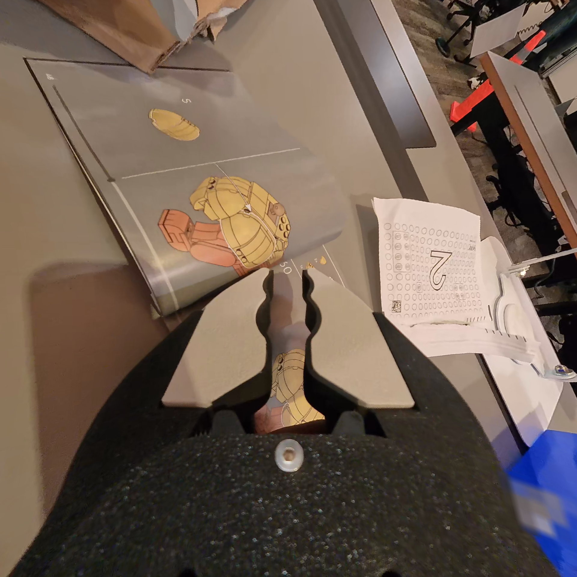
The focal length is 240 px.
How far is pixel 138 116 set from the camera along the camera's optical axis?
14.3 cm

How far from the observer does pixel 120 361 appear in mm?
119

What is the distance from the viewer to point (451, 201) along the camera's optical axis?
1.029 ft

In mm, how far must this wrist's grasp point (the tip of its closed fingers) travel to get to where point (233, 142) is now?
90

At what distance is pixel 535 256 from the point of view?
2.61 m

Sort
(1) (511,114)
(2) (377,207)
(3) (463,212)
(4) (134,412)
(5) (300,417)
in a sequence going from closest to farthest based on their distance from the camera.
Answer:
(4) (134,412)
(5) (300,417)
(2) (377,207)
(3) (463,212)
(1) (511,114)

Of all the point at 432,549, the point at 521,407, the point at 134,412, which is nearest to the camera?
the point at 432,549

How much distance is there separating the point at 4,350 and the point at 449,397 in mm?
168

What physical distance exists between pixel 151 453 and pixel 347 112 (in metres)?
0.31

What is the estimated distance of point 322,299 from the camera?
10.2 cm

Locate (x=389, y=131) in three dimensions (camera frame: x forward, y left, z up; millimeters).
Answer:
(283, -118, 184)

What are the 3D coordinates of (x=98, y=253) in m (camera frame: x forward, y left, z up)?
(0.126, 0.099, 0.018)

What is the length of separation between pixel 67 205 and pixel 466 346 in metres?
0.33

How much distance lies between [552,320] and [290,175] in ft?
8.82

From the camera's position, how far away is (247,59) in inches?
8.14

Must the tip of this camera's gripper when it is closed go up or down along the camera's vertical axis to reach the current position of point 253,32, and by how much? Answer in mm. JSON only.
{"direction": "up", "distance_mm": 221}

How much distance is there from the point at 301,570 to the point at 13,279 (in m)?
0.15

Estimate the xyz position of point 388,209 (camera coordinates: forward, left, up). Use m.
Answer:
(0.211, -0.087, 0.069)

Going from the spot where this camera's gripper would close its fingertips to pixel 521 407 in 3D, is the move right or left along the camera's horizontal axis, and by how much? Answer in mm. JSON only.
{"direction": "right", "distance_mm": 258}

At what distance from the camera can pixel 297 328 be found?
0.17m

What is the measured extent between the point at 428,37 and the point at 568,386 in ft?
12.98

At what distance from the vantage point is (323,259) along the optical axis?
0.616ft

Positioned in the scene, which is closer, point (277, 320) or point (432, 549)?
point (432, 549)

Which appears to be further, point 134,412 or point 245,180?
point 245,180

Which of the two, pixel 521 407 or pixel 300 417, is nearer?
pixel 300 417

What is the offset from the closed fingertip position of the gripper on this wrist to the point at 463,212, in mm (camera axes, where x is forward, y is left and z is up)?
(95, -173, 66)

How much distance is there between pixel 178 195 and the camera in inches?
4.62
